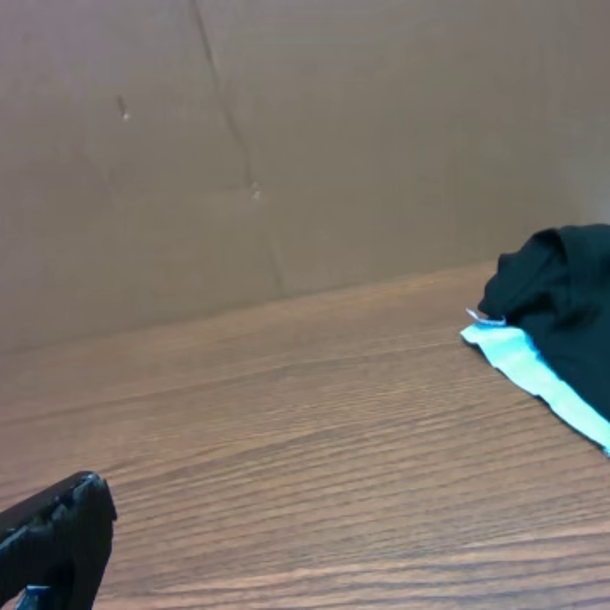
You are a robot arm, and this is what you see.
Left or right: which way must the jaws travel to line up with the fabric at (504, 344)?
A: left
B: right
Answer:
B
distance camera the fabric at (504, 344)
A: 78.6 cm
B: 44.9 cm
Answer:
B
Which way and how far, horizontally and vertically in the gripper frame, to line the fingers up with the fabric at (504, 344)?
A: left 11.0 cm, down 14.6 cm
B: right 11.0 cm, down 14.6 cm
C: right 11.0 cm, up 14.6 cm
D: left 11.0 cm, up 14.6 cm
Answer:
B
